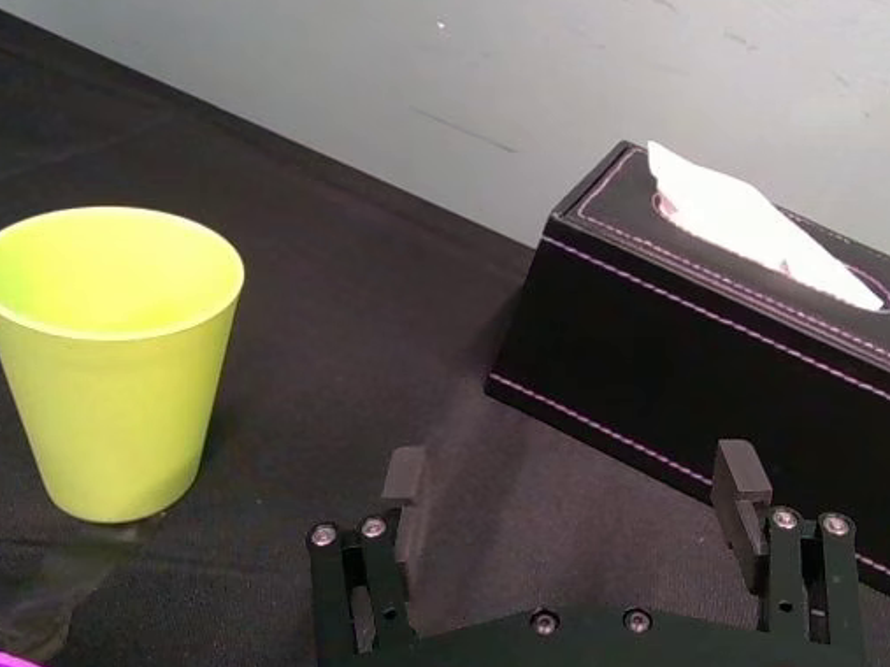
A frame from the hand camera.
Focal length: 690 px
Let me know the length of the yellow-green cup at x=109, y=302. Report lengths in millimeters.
93
